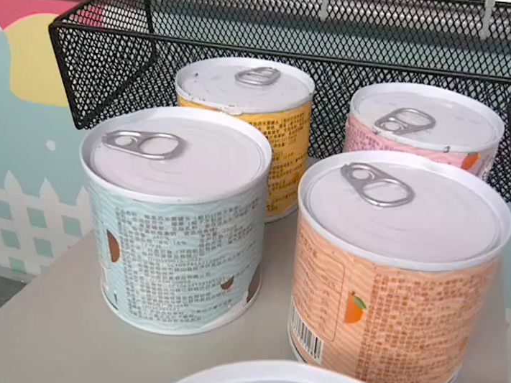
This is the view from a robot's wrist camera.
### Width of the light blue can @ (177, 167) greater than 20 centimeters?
no

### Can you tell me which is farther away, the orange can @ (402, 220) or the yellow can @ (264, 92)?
The farther one is the yellow can.

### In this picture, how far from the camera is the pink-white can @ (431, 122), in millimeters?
The depth is 233 millimeters.

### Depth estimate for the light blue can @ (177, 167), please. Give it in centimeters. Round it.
The camera is 19 centimeters from the light blue can @ (177, 167).

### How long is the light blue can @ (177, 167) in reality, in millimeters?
I'd guess 95 millimeters.

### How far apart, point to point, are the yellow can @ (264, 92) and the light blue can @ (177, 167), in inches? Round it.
Around 4 inches, point to point.

